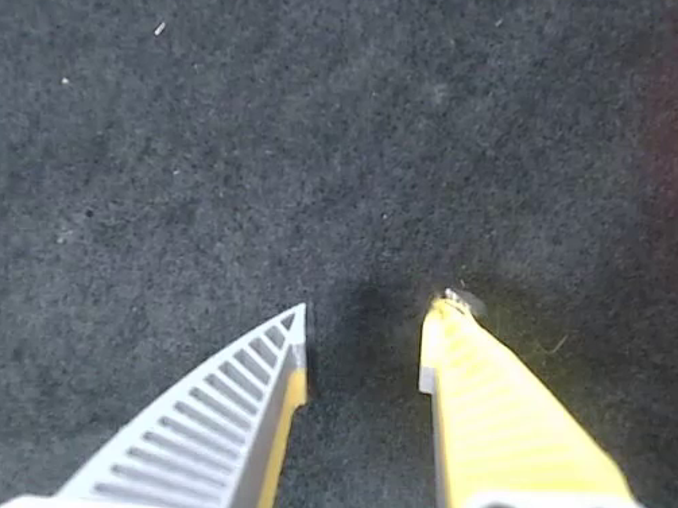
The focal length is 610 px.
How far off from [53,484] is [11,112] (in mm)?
85

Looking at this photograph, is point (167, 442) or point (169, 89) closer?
point (167, 442)

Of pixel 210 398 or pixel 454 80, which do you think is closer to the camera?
pixel 210 398

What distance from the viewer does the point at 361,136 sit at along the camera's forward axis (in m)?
0.13

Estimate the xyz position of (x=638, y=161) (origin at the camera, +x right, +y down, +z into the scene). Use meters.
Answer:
(0.061, -0.019, 0.125)

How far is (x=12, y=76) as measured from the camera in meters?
0.14

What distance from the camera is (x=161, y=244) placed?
0.448 feet

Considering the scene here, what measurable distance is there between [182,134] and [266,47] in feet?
0.09

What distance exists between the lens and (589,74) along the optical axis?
123 millimetres

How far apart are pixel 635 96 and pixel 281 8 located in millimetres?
75

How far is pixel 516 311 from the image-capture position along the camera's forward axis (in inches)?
5.14

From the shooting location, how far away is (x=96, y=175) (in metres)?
0.14

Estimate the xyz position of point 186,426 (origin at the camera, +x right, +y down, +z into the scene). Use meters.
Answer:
(-0.023, 0.026, 0.095)

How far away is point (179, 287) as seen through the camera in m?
0.14

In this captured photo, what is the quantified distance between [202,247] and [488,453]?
0.07m

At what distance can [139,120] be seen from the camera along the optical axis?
133 millimetres

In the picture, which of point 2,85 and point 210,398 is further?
point 2,85

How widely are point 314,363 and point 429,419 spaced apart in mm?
28

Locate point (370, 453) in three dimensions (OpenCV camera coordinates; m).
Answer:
(0.007, 0.044, 0.137)

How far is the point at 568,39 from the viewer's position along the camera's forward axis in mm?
123

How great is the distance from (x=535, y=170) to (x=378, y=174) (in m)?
0.03
